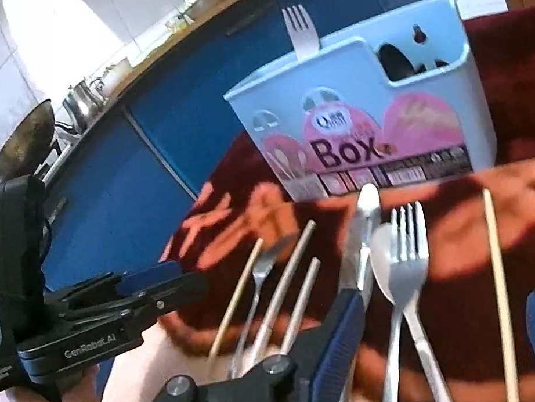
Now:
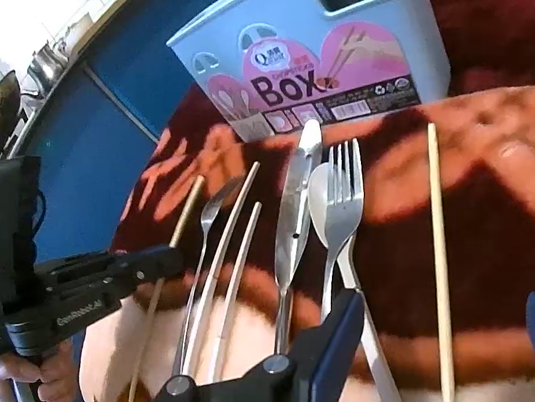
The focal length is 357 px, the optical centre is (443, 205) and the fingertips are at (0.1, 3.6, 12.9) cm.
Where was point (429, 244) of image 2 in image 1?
[492, 299]
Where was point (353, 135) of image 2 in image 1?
[412, 199]
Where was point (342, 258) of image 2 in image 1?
[409, 313]
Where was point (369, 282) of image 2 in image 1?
[437, 335]
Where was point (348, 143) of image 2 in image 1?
[411, 206]
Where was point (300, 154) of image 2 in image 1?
[359, 216]
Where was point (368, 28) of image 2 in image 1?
[429, 99]
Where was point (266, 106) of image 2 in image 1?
[322, 168]
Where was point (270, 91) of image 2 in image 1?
[329, 154]
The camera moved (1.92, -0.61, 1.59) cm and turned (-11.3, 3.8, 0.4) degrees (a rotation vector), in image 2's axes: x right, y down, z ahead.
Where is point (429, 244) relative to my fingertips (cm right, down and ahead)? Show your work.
Same point in image 1: (492, 299)
Lens distortion: small
Corrected for the turn = (492, 299) rotated by (11.3, -3.8, -0.4) degrees = (467, 226)
Disparity in x = 467 − 429 = 38 px
Pixels from centre = 467 − 443 = 24 px
Depth = (focal length × move right − pixels from centre × move ahead) / disparity = (357 × 1.92 − 24 × 1.59) / 38 = (685.44 − 38.16) / 38 = 647.28 / 38 = 17.0 cm
Right of the camera = (x − centre x) × depth / focal length = (429 − 443) × 17.0 / 357 = -0.7 cm
Down from the camera = (y − centre y) × depth / focal length = (244 − 205) × 17.0 / 357 = 1.9 cm
From the fingertips = (right, down, depth) − fingertips = (-0.7, 1.9, 17.0) − (0.1, 3.6, 12.9) = (-0.8, -1.7, 4.1) cm
If I closed now, would that point be between the fingertips? no
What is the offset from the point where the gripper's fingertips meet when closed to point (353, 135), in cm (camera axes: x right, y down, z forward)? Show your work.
Same point in image 1: (412, 199)
Lens distortion: too large to triangulate
Depth by eye ≈ 21.7 cm
Right of the camera ≈ -5.7 cm
Down from the camera ≈ -4.4 cm
From the fingertips = (right, down, depth) − fingertips = (-5.7, -4.4, 21.7) − (0.1, 3.6, 12.9) = (-5.8, -8.0, 8.8) cm
If I closed now, would that point be between the fingertips? no
